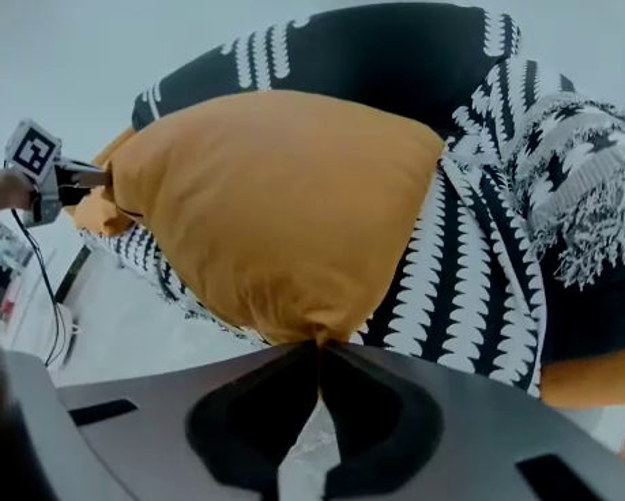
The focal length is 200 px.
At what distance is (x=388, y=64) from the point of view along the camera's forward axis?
0.34 metres

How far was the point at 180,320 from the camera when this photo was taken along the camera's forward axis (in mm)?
335

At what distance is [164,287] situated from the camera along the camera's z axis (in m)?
0.34

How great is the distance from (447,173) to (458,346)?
0.25 m

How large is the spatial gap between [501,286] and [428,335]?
9.9 centimetres

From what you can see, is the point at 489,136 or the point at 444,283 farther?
the point at 489,136

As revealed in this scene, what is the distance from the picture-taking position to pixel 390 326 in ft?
0.64

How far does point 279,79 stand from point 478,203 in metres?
0.56

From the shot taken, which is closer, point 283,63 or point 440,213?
point 440,213

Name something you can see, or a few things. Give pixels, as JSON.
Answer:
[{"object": "fringed throw", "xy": [587, 215]}]

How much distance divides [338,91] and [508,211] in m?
0.46

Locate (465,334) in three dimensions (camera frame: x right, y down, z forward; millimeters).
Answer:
(151, 86, 170)

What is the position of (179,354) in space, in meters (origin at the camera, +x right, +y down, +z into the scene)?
(-0.234, 0.185, 0.310)

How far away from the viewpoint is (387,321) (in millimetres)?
199

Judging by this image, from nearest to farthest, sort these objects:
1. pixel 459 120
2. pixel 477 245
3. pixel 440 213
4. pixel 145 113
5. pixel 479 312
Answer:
pixel 479 312
pixel 477 245
pixel 440 213
pixel 459 120
pixel 145 113

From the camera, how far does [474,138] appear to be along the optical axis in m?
0.32

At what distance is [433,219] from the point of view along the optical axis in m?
0.24

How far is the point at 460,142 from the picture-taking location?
1.106 feet
